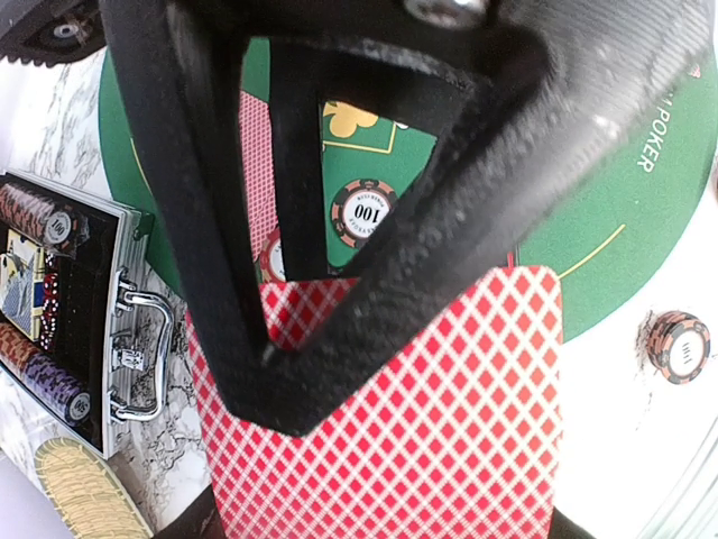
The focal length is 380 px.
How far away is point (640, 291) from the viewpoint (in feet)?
0.620

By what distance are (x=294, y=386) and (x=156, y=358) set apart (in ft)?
0.783

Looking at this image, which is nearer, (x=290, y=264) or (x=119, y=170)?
(x=290, y=264)

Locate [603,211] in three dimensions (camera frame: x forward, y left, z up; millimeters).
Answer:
(188, -137, 38)

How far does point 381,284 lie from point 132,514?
0.344 metres

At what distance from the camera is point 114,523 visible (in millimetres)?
283

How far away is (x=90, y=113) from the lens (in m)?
0.248

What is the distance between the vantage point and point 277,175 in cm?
9.4

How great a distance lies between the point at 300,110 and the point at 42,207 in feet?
0.890

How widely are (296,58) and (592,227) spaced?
18.4 cm

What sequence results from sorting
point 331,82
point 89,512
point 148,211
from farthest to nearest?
point 89,512, point 148,211, point 331,82

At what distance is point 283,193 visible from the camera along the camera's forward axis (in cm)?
9.5

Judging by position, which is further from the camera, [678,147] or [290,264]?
[678,147]

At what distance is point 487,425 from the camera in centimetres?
5.0

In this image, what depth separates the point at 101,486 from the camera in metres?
0.281

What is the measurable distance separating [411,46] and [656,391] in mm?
264

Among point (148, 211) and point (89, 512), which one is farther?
point (89, 512)

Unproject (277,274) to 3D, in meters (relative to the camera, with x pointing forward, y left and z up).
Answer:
(0.219, 0.052, 0.002)

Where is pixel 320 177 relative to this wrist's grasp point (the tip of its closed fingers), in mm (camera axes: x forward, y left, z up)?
(1, 13, 78)

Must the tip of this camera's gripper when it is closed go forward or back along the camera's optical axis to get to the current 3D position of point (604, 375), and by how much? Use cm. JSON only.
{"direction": "forward", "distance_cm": 10.5}

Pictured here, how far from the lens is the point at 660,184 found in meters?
0.178

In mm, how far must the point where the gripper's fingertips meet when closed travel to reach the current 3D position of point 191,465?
240

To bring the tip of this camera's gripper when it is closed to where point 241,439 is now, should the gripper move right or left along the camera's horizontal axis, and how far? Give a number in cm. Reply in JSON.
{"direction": "left", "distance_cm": 2.2}

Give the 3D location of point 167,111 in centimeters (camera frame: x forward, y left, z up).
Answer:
(3.3, 2.1, 1.7)

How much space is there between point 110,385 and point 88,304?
0.229ft

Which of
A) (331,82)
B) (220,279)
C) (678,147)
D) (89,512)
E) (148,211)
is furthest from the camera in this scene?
(89,512)

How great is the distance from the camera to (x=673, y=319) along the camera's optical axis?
6.85 inches
